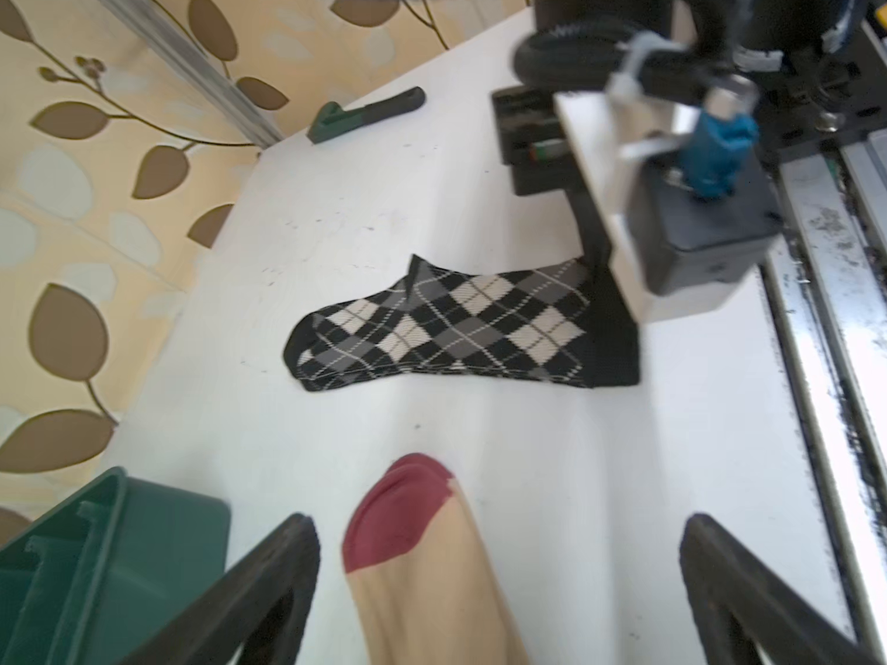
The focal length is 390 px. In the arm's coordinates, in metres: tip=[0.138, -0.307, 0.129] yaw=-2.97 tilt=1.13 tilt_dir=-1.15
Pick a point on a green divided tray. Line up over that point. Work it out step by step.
Green divided tray: at (106, 608)
Where the gripper would land: (616, 570)
Gap right in the picture ≈ -0.279 m
Gap up in the picture ≈ -0.013 m
Picture right, in the arm's axes = (cos(yaw), sin(yaw)) = (cos(-2.97), sin(-2.97)) = (-0.985, -0.171)
Picture up, in the arm's axes = (-sin(yaw), cos(yaw)) = (0.171, -0.985)
Move = gap right * picture right + gap up * picture up = -0.279 * (-0.985, -0.171) + (-0.013) * (0.171, -0.985) = (0.273, 0.061) m
Goal = tip + move = (0.138, -0.307) + (0.273, 0.061) = (0.411, -0.246) m
Distance to move = sqrt(0.273^2 + 0.061^2) = 0.280 m
Lined up to begin with (within 0.02 m)? 0.280 >= 0.02, so no
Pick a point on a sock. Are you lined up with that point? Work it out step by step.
Sock: at (433, 615)
Where the gripper would land: (616, 570)
Gap right in the picture ≈ -0.096 m
Gap up in the picture ≈ -0.017 m
Picture right, in the arm's axes = (cos(yaw), sin(yaw)) = (cos(-2.97), sin(-2.97)) = (-0.985, -0.171)
Picture up, in the arm's axes = (-sin(yaw), cos(yaw)) = (0.171, -0.985)
Move = gap right * picture right + gap up * picture up = -0.096 * (-0.985, -0.171) + (-0.017) * (0.171, -0.985) = (0.092, 0.033) m
Goal = tip + move = (0.138, -0.307) + (0.092, 0.033) = (0.230, -0.274) m
Distance to move = sqrt(0.092^2 + 0.033^2) = 0.098 m
Lined up (within 0.02 m)? 0.098 >= 0.02, so no
